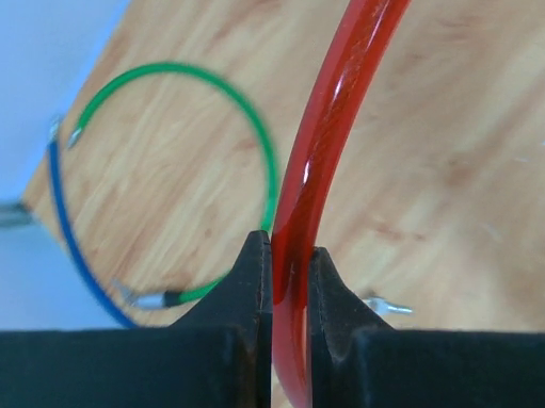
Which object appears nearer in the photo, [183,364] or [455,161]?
[183,364]

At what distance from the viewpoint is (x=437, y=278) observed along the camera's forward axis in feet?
1.440

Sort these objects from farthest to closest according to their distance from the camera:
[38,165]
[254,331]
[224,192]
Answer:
[38,165] > [224,192] > [254,331]

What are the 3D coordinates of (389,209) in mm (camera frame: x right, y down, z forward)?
(117, 5, 454)

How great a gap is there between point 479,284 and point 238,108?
0.311m

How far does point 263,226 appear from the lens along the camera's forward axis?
1.680ft

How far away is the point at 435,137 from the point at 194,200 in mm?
282

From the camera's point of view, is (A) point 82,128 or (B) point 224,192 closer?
(B) point 224,192

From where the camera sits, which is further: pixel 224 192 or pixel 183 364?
pixel 224 192

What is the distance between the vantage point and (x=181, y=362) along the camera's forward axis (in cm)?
3.4

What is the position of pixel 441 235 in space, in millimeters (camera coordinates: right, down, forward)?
(162, 31, 435)

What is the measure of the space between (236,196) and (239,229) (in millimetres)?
38

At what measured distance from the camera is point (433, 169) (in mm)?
433

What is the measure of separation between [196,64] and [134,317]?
0.328m

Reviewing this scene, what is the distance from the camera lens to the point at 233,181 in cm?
52.8

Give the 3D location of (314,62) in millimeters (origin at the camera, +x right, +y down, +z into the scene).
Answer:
(44, -148, 476)

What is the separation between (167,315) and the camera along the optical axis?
1.905 ft

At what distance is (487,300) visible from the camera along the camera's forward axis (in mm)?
421

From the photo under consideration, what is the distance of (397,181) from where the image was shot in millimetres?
449

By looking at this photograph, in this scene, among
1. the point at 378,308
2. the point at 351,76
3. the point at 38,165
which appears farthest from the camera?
the point at 38,165

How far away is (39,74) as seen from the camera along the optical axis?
568 mm

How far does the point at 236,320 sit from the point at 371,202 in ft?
1.286

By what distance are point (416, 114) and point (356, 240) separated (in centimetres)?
13.9
